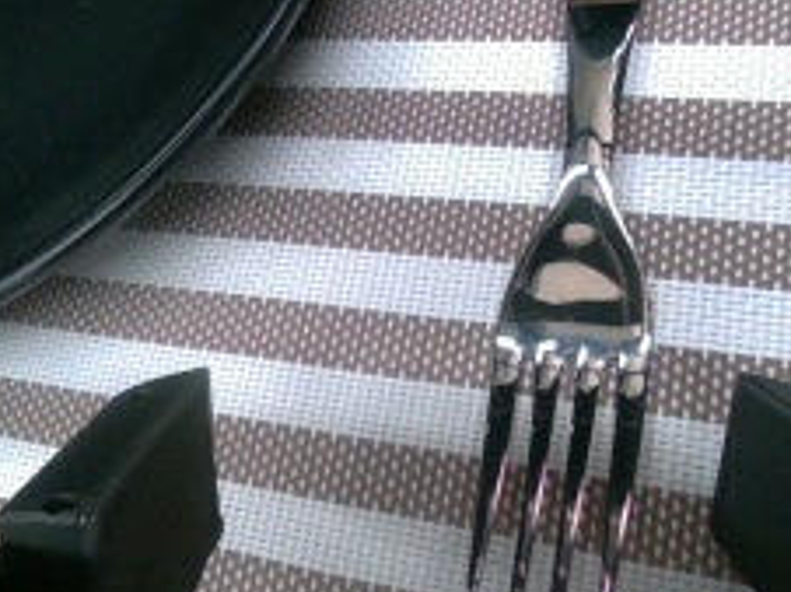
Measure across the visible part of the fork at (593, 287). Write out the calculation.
Physical size ≈ 2.0 cm
Edges: (513, 279), (649, 294)
Size in the image = √((649 - 513)² + (294 - 279)²) = 137 px
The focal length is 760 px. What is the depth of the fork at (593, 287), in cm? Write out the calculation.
Distance = focal length × physical size / size in the image = 760 × 2.0 / 137 = 11.1 cm
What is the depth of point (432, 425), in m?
0.126
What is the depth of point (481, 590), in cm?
11.7
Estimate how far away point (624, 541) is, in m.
0.109
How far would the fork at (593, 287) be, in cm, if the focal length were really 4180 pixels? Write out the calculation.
Distance = focal length × physical size / size in the image = 4180 × 2.0 / 137 = 61.0 cm
